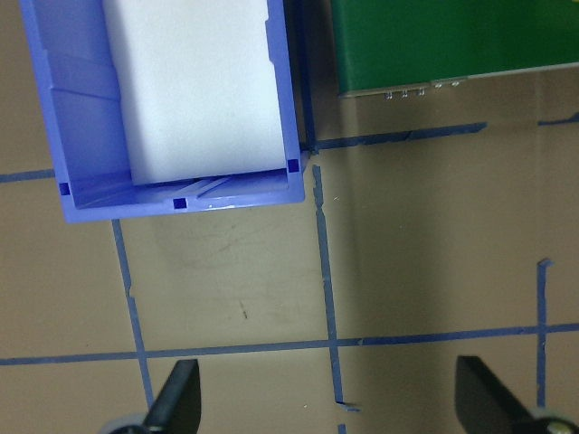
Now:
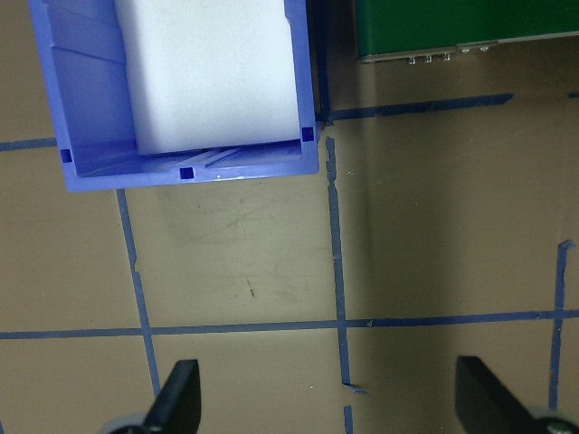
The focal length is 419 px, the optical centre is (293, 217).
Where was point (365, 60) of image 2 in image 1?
[345, 95]
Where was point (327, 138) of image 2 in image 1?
[314, 166]
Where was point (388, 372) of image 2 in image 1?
[379, 390]
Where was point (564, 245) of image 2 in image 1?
[543, 263]
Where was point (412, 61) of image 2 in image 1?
[390, 96]
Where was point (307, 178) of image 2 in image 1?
[295, 204]
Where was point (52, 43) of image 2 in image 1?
[52, 85]
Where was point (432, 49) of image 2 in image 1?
[408, 85]
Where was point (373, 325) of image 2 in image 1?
[363, 343]
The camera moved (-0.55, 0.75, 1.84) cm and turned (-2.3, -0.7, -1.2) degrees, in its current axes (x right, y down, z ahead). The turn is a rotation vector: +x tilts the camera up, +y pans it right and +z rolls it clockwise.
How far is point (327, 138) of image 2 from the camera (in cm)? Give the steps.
Same point in image 1: (314, 166)
Lens distortion: small
Corrected for the turn = (314, 166) rotated by (2.3, 0.7, 1.2) degrees = (321, 149)
Parallax in y = 149 - 138 = 11 px
Pixels from centre = 149 - 217 = -68 px
Depth = (focal length * move down - pixels from centre * move ahead) / parallax = (419 * 0.75 - (-68) * 1.84) / 11 = (314.25 - (-125.12)) / 11 = 439.37 / 11 = 39.9 cm
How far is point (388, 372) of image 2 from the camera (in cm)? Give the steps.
Same point in image 1: (379, 390)
Lens distortion: small
Corrected for the turn = (379, 390) rotated by (2.3, 0.7, 1.2) degrees = (380, 373)
Parallax in x = 380 - 388 = -8 px, too small to triangulate
Depth: about 46.0 cm
